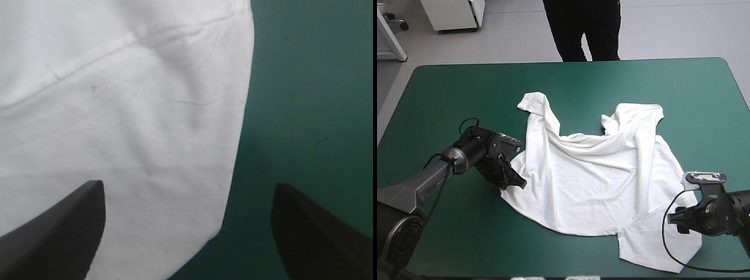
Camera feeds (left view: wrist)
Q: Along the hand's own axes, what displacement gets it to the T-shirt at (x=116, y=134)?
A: Go 0.042 m left, 0.009 m up and 0.054 m forward.
